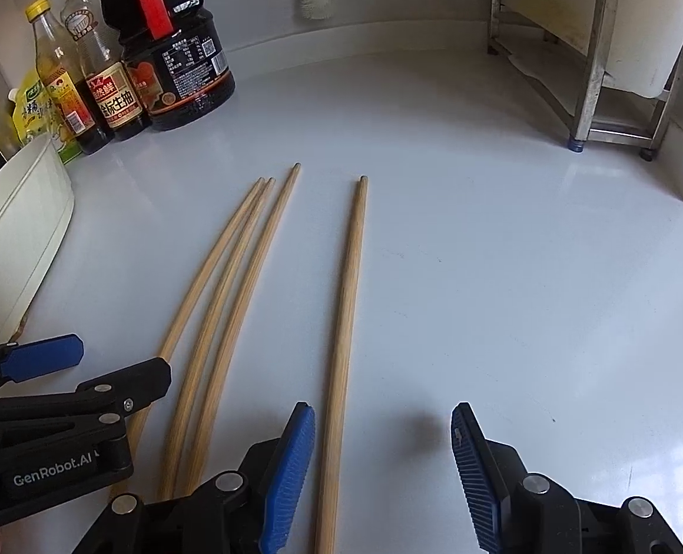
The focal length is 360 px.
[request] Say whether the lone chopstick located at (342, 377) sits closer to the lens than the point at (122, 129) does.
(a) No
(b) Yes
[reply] b
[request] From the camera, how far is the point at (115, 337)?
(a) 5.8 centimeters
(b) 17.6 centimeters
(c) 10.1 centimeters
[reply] b
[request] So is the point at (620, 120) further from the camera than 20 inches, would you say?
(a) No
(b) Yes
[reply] a
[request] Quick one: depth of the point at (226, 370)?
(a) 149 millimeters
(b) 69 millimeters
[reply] a
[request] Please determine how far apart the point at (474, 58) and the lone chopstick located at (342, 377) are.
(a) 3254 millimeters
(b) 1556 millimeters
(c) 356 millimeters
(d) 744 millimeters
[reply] c
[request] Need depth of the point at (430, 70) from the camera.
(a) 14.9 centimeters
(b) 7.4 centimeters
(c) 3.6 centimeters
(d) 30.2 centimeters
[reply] d
